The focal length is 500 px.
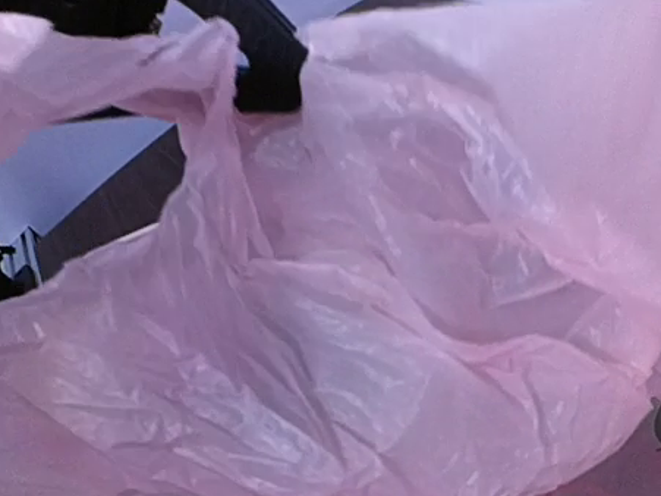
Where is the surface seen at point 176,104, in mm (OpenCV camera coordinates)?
(-38, -36, 117)

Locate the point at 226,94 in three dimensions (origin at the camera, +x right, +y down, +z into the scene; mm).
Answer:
(-25, -37, 116)

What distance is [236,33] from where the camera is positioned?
0.107 meters

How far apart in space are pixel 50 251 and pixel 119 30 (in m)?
0.581

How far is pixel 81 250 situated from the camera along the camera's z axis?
1.869ft

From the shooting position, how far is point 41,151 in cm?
65.0

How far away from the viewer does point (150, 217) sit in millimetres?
551

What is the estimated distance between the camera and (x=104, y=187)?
656mm

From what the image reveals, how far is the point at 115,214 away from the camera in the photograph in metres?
0.588

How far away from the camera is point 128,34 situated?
12.5cm

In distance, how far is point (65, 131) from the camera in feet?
2.157

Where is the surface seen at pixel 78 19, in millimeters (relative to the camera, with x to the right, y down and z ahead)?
(-64, -59, 107)

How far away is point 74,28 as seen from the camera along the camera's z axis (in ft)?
0.356

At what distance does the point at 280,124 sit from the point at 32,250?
65.5 cm
